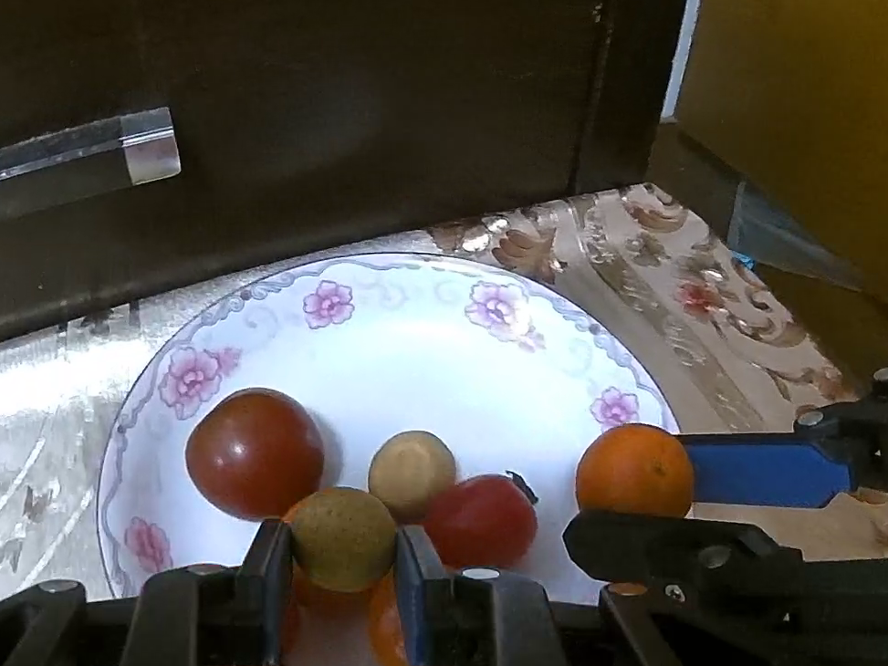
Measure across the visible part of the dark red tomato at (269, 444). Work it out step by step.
Actual span ≈ 3.9 cm
Endpoints: (202, 494), (310, 415)
Span in pixels = √((310 − 202)² + (494 − 415)²) = 134 px
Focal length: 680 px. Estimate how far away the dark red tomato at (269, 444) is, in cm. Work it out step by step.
Depth = focal length × actual span / span in pixels = 680 × 3.9 / 134 = 19.8 cm
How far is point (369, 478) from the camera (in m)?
0.205
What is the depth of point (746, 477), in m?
0.140
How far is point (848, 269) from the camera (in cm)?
58.1
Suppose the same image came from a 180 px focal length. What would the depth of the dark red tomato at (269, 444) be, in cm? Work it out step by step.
Depth = focal length × actual span / span in pixels = 180 × 3.9 / 134 = 5.2 cm
